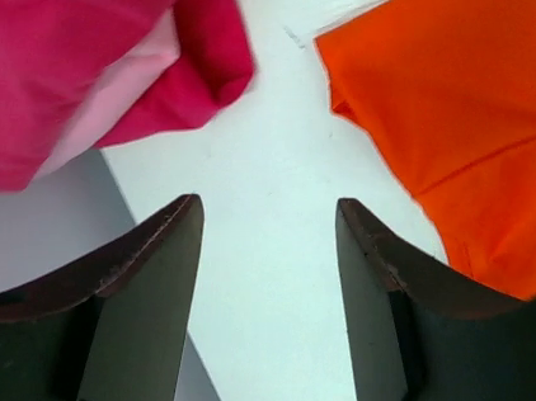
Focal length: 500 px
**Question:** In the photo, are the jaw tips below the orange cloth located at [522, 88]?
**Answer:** yes

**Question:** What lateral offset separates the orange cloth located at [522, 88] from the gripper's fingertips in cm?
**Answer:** 11.8 to the right

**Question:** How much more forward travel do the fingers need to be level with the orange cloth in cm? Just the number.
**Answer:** 9.1

